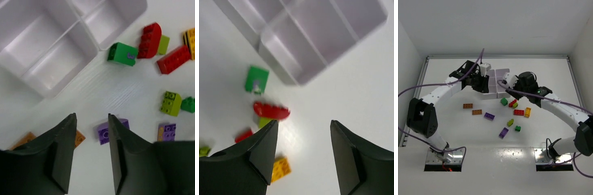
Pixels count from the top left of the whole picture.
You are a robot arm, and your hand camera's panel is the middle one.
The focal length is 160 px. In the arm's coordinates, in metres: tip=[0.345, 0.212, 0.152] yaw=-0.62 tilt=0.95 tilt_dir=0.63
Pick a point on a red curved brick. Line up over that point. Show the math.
Red curved brick: at (272, 110)
Where the gripper would land: (273, 114)
Error right in the picture: about -0.003 m
Error up in the picture: about 0.006 m
Picture right, in the arm's axes = (cos(yaw), sin(yaw)) = (cos(-0.62), sin(-0.62)) = (0.814, -0.581)
Picture up, in the arm's axes = (-sin(yaw), cos(yaw)) = (0.581, 0.814)
Move = error right * picture right + error up * picture up = -0.003 * (0.814, -0.581) + 0.006 * (0.581, 0.814) = (0.001, 0.007) m
Target = tip + move = (0.345, 0.212) + (0.001, 0.007) = (0.346, 0.219) m
Length of the move = sqrt(0.001^2 + 0.007^2) = 0.007 m
Lined up before moving (within 0.02 m)? 0.007 < 0.02, so yes
